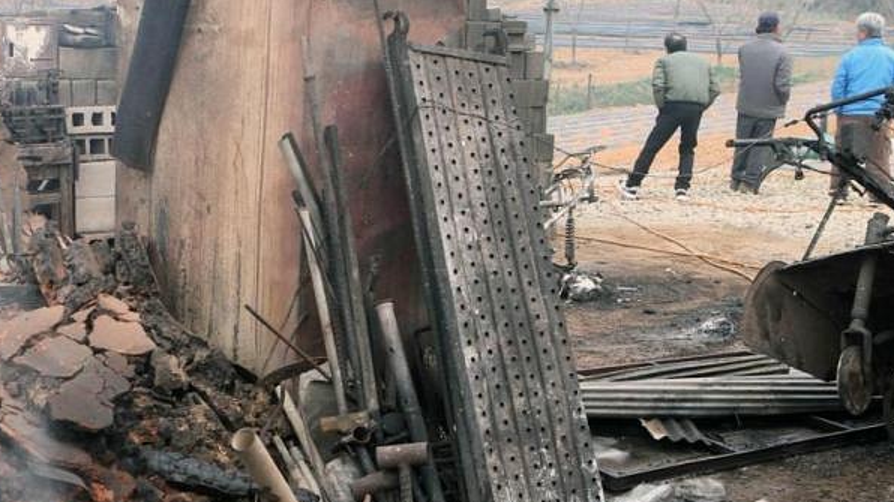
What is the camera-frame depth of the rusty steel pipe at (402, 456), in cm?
528.5
